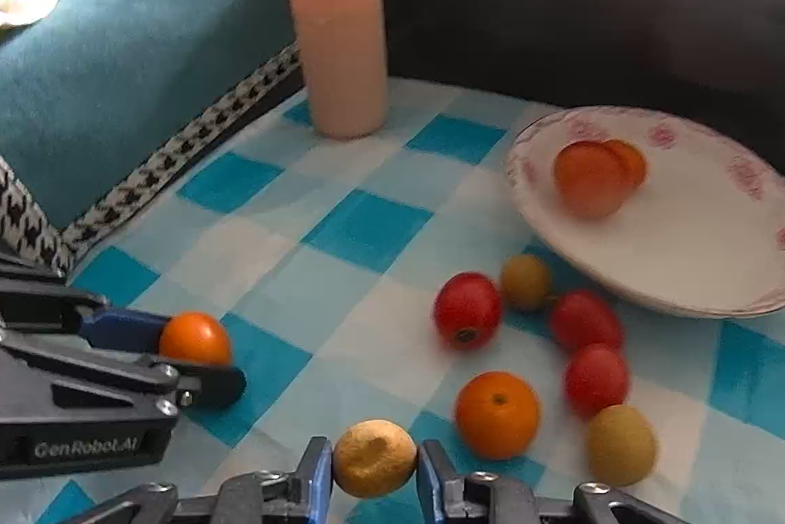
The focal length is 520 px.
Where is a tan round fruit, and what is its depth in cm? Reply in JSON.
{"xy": [374, 458], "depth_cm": 13.4}
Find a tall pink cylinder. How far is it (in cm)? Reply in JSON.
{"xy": [335, 2], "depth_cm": 27.3}
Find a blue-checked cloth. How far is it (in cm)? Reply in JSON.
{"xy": [300, 226], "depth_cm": 29.4}
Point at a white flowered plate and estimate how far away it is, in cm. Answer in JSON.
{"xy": [713, 240], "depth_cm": 24.1}
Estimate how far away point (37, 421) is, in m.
0.099
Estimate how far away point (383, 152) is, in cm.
33.7
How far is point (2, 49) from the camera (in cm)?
20.1
